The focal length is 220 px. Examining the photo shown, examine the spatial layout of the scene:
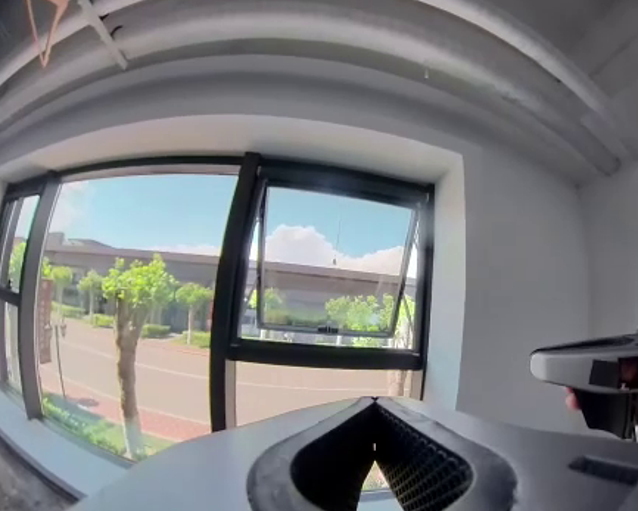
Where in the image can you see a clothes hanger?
[44,15]

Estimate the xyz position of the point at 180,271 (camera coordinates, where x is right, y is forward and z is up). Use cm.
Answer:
(-66.7, 103.7, -6.1)

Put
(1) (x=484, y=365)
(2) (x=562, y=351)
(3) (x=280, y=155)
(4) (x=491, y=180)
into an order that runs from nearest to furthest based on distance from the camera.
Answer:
(2) (x=562, y=351) < (1) (x=484, y=365) < (4) (x=491, y=180) < (3) (x=280, y=155)

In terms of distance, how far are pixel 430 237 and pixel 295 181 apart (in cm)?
70.5

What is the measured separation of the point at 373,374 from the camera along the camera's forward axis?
926mm

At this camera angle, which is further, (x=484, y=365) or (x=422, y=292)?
(x=422, y=292)

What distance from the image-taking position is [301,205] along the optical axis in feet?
3.835

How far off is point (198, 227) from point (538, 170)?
1.784m

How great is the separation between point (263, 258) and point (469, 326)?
96.3 centimetres

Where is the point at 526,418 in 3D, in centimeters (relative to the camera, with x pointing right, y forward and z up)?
(88.1, 53.6, -70.8)

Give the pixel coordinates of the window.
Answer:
(329, 283)

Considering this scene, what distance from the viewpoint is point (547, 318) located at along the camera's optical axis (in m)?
0.641

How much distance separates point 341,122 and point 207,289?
2.942 feet

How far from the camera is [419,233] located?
1042 mm

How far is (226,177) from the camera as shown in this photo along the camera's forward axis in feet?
3.738

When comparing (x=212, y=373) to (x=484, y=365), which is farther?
(x=212, y=373)

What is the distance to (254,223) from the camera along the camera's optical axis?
3.440 feet

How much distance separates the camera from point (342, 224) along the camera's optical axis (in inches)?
45.25

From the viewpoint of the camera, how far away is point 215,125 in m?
0.881
